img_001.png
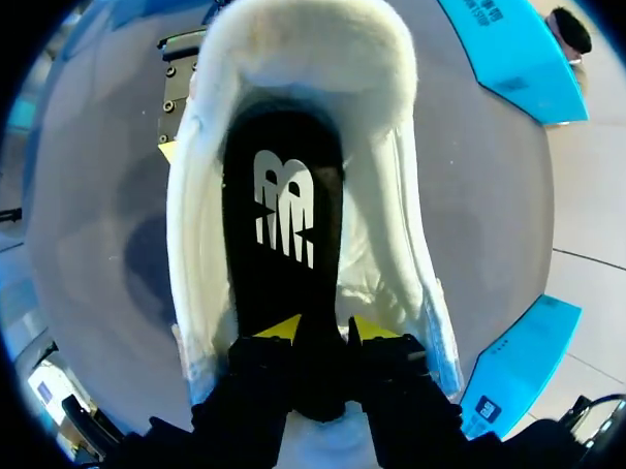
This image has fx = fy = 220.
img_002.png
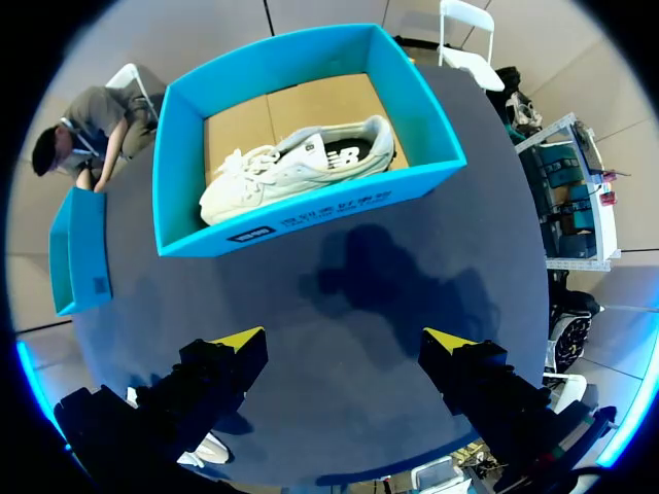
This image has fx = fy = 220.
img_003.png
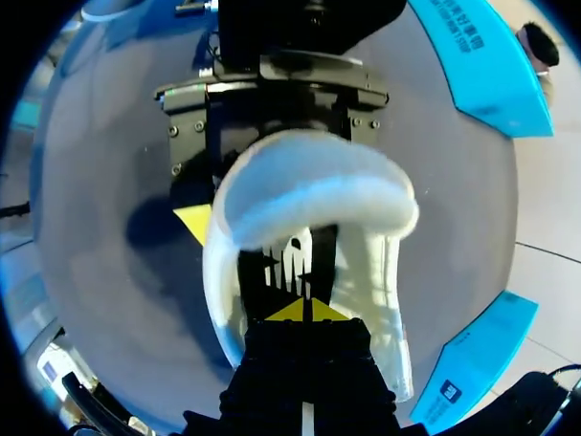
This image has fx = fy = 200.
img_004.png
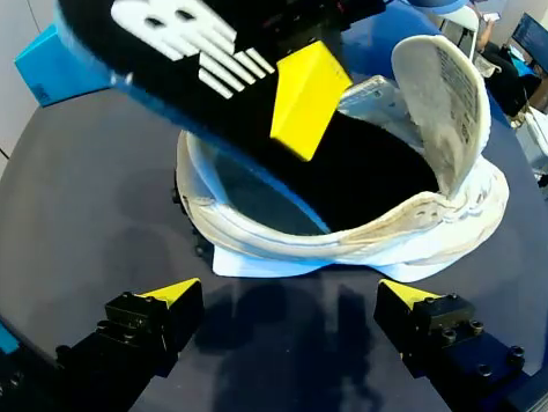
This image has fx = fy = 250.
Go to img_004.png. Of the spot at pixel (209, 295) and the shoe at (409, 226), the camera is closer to the shoe at (409, 226).
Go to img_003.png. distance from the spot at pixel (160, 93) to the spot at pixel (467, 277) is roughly 41.4 centimeters
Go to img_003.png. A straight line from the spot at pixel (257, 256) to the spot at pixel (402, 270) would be 16.1 centimeters long.
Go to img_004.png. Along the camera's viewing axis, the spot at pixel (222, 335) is 16.9 centimeters out.
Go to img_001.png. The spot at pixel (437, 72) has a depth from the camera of 15.5 centimeters.
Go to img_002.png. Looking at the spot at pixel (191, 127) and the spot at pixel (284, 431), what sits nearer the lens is the spot at pixel (191, 127).
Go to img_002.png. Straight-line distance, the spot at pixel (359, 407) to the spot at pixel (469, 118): 63.4 centimeters.
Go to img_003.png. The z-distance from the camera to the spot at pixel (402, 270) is 18.7 centimeters.
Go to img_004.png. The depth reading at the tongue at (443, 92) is 8.6 centimeters.
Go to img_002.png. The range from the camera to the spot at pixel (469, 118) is 35.2 centimeters.
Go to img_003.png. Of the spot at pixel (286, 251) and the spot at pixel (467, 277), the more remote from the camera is the spot at pixel (467, 277).
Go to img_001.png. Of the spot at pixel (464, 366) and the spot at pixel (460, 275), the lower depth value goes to the spot at pixel (460, 275).
